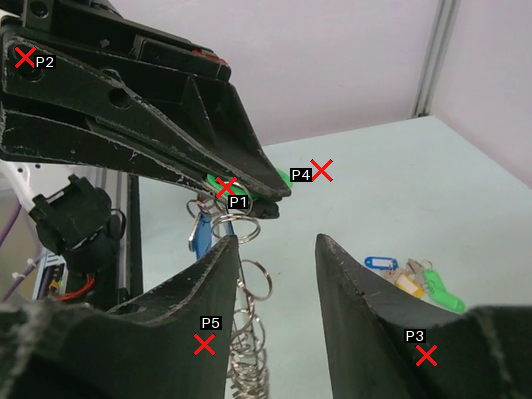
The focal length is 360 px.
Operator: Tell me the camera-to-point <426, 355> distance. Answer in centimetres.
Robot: Approx. 4.5 cm.
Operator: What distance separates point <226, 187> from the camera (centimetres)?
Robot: Approx. 15.8 cm.
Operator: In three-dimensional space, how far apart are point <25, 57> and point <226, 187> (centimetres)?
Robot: Approx. 9.0 cm.
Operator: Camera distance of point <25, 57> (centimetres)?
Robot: Approx. 13.6 cm.
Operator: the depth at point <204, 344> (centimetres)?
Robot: Approx. 7.9 cm.
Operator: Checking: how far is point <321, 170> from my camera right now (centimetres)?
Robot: Approx. 71.9 cm.
